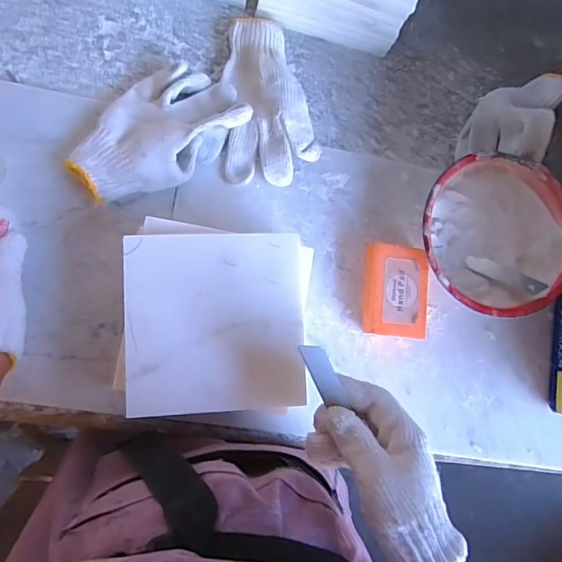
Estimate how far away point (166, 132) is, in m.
0.440
